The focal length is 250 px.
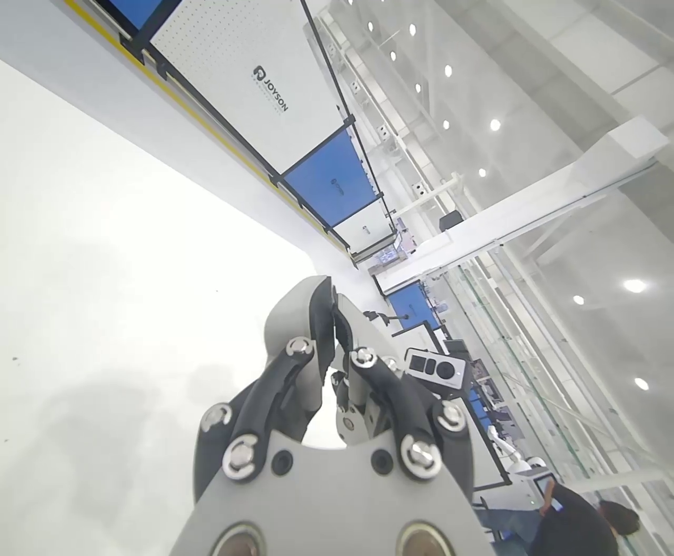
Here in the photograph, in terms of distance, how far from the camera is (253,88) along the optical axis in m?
1.578

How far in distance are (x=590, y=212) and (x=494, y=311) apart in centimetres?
238.6

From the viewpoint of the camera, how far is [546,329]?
408.7 cm

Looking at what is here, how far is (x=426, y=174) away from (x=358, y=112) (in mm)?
1979

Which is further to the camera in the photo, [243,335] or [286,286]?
[286,286]

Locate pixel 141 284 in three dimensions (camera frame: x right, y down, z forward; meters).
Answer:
(-0.206, -0.010, 0.253)

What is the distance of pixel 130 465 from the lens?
181 millimetres

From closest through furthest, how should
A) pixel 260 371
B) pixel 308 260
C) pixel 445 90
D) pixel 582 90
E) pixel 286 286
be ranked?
pixel 260 371 < pixel 286 286 < pixel 308 260 < pixel 582 90 < pixel 445 90

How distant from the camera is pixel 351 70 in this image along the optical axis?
4.942 metres

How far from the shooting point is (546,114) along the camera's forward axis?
261.4 centimetres

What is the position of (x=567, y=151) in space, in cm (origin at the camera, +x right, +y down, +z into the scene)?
(263.7, -160.9, 259.0)

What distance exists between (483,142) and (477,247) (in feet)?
6.553

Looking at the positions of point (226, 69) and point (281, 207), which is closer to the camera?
point (226, 69)

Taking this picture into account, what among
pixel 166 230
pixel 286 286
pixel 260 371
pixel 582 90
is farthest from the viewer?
pixel 582 90

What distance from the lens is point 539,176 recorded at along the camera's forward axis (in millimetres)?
3069

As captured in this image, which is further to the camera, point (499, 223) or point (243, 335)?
point (499, 223)

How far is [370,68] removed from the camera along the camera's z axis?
194.80 inches

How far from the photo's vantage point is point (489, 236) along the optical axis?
2.930 metres

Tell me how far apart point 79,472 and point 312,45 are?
7.516ft

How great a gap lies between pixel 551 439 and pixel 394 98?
732.4 cm

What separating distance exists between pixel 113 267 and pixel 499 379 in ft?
19.137

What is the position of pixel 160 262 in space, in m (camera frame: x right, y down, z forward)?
(-0.208, -0.037, 0.284)

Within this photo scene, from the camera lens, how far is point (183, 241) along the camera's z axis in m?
0.329
